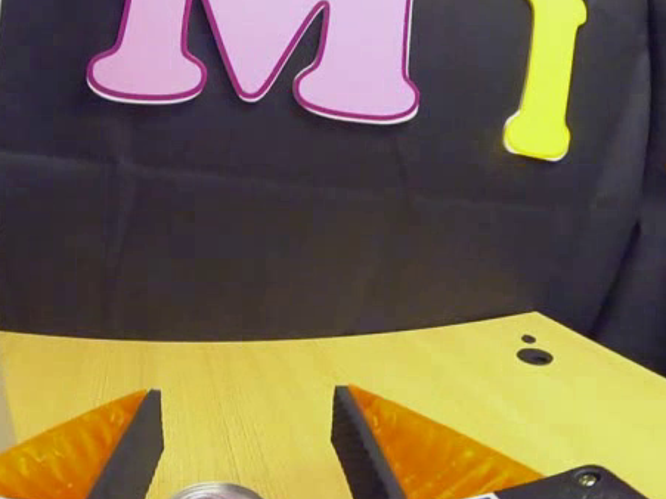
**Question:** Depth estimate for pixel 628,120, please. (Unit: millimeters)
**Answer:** About 678 mm from the camera.

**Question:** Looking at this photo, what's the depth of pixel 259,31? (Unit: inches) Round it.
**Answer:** About 16 in from the camera.

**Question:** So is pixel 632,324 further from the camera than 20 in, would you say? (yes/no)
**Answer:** yes

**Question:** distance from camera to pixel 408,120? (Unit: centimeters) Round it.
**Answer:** Looks like 52 cm.

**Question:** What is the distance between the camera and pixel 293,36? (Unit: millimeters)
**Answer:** Approximately 428 mm.

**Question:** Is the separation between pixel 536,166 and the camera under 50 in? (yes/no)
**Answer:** yes

